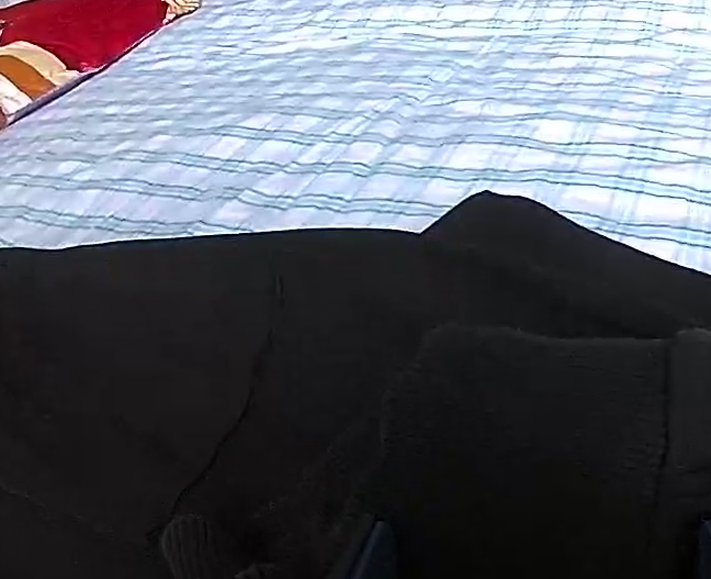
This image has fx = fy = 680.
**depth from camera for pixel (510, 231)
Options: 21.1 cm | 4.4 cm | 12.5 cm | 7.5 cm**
21.1 cm

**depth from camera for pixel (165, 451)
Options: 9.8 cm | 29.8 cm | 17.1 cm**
17.1 cm

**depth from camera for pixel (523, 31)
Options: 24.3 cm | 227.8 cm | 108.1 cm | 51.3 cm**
51.3 cm

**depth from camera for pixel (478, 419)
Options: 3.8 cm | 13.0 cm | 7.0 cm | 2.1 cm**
13.0 cm

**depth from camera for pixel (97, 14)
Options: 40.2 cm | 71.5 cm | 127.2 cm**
71.5 cm

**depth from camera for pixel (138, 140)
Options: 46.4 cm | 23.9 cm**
46.4 cm

